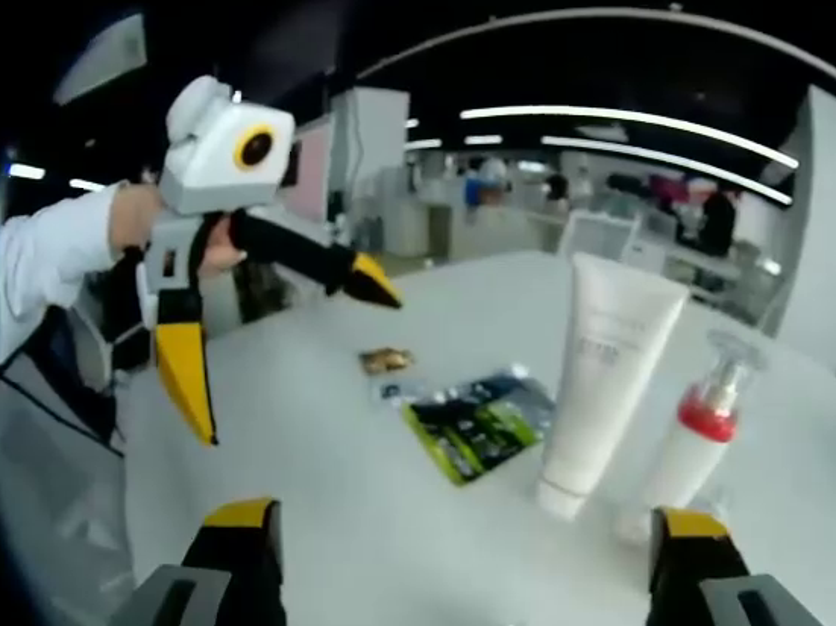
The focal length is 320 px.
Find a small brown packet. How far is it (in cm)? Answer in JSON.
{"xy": [387, 358], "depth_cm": 40.7}
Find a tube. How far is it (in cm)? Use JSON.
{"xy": [607, 379], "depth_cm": 16.2}
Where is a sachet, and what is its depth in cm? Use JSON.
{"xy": [481, 422], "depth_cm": 31.3}
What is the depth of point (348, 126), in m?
3.225
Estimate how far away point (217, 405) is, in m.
0.301
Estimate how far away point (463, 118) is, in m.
4.153
